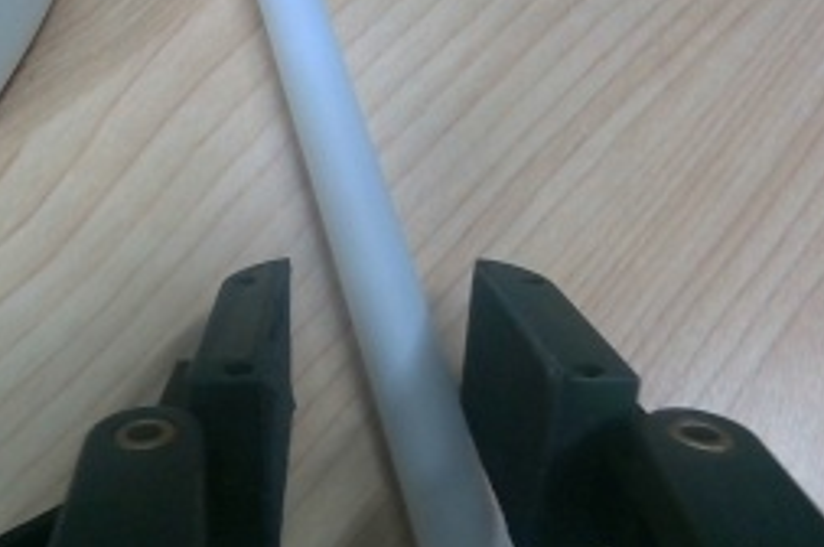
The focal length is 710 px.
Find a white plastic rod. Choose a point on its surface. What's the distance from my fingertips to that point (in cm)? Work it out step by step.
Where the fingertips would meet: at (376, 348), depth ≈ 11.4 cm
White plastic rod: at (457, 519), depth ≈ 9.6 cm
Forward = object depth − fingertip depth = 9.6 − 11.4 = -1.8 cm
Right of the fingertips ≈ 1.0 cm
Down from the fingertips ≈ 2.2 cm
Straight-line distance = √(forward² + right² + down²) = √((-1.8)² + 1.0² + 2.2²) = 3.0 cm
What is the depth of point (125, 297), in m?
0.12
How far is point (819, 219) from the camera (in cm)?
12.2
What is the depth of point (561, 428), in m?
0.07
